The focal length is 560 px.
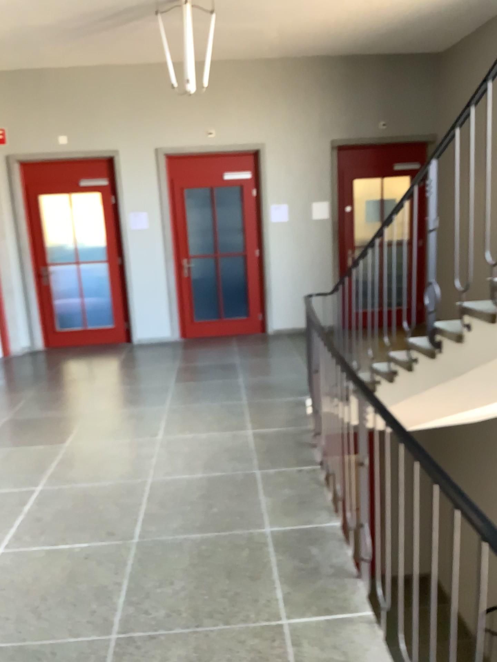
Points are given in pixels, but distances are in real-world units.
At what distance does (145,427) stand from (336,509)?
1.90 meters

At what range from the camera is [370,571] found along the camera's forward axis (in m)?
2.35

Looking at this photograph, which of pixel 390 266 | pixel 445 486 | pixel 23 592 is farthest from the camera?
pixel 390 266

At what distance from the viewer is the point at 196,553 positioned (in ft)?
8.96

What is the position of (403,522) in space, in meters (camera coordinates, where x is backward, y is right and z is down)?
(-1.83, 0.51, 0.65)

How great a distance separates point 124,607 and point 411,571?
129cm

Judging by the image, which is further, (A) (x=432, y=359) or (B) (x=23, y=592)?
(A) (x=432, y=359)

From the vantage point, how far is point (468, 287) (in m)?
2.78

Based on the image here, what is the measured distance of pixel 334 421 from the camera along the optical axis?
116 inches

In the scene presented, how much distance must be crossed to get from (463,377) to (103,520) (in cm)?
212

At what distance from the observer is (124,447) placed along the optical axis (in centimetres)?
401

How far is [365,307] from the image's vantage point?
13.3 feet

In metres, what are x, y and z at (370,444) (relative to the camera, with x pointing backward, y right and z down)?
(-2.23, 0.49, 0.48)

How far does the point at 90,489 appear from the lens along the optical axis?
3.43 m

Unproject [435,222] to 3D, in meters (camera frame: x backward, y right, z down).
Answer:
(-3.05, 1.02, -0.55)

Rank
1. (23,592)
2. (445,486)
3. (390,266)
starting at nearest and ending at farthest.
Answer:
(445,486) → (23,592) → (390,266)

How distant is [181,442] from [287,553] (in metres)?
1.53

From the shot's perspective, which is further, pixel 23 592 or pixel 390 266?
pixel 390 266

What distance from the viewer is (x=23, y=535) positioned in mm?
2961

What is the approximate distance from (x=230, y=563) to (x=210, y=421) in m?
1.82

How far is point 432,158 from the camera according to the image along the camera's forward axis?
9.88ft

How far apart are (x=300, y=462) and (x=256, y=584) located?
1.23 m
